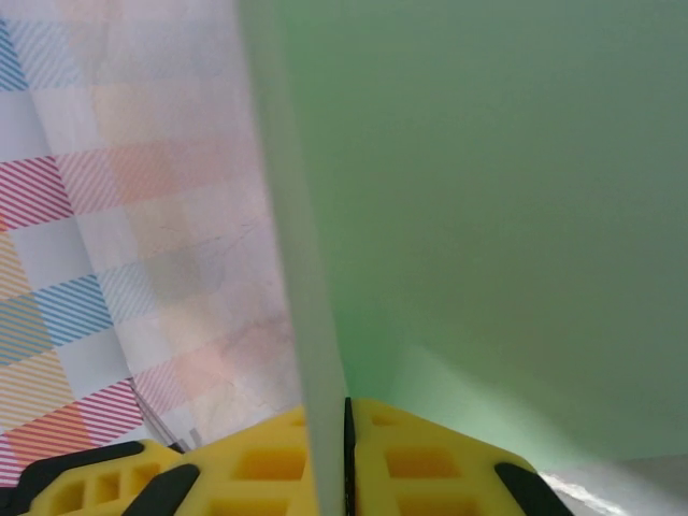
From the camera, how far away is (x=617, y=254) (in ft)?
0.224

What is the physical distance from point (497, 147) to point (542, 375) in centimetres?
4.7

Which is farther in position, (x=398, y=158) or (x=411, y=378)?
(x=411, y=378)

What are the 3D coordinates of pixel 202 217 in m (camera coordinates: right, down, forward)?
(-0.066, -0.020, 0.203)

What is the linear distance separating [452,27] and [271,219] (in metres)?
0.091

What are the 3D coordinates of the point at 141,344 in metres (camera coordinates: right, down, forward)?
(-0.214, 0.092, 0.455)

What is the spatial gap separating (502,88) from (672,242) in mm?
37

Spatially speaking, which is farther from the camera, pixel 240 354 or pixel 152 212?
pixel 152 212

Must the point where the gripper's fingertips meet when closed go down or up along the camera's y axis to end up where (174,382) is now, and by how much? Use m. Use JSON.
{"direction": "down", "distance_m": 0.076}

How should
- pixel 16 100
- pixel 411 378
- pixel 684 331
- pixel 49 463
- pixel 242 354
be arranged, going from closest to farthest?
pixel 684 331 → pixel 411 378 → pixel 49 463 → pixel 242 354 → pixel 16 100

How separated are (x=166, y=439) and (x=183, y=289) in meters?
0.365

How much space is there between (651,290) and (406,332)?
2.33 inches

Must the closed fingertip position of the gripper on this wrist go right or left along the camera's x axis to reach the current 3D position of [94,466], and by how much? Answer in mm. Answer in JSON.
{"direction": "left", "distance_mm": 90}

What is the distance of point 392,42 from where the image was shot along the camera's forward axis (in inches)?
3.49

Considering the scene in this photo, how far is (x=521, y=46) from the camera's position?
0.228 feet

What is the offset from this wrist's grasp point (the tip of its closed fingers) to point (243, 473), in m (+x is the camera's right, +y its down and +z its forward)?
(-0.016, -0.002, -0.027)

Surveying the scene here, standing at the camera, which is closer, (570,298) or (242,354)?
(570,298)

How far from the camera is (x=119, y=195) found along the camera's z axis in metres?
0.323

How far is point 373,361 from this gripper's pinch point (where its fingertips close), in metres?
0.039

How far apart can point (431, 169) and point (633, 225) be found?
40 millimetres

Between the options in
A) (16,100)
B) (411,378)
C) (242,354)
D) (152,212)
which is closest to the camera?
(411,378)

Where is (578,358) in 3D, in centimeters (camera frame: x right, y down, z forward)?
(4.5, 1.9, 7.9)

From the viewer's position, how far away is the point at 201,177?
18.9 cm

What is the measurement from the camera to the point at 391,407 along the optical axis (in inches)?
3.23

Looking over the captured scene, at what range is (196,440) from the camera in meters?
0.392

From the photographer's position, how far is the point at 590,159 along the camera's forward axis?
67mm

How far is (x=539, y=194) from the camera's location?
2.95 inches
